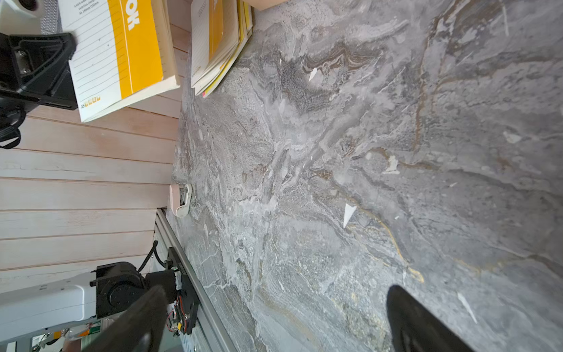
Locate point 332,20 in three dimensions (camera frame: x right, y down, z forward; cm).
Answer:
(4.9, -13.8, 21.4)

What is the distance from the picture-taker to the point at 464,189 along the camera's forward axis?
131 millimetres

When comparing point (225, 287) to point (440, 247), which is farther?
point (225, 287)

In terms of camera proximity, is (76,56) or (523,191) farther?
(76,56)

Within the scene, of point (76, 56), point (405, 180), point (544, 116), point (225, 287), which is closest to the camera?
point (544, 116)

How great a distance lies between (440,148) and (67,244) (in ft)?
2.756

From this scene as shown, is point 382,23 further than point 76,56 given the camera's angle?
No

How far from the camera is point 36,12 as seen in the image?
26.7 centimetres

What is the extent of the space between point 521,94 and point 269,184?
215 millimetres

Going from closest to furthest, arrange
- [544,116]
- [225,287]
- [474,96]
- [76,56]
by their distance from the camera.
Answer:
[544,116]
[474,96]
[76,56]
[225,287]

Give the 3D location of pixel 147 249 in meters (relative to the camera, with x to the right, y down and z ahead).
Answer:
(-0.433, 0.222, 0.734)

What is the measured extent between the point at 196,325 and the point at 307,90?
42.5 centimetres

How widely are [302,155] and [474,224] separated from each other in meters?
0.144

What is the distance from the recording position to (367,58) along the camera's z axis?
18.4cm

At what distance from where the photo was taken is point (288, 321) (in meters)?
0.235

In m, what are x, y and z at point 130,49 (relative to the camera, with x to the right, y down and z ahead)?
(-0.154, -0.120, 0.225)

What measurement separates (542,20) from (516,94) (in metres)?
0.033

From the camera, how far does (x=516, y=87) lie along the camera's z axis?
117mm

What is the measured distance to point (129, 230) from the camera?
2.253ft

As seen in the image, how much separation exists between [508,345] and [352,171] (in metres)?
0.121

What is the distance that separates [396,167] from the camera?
0.530ft

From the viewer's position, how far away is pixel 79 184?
58.8cm

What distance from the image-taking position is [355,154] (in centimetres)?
18.7
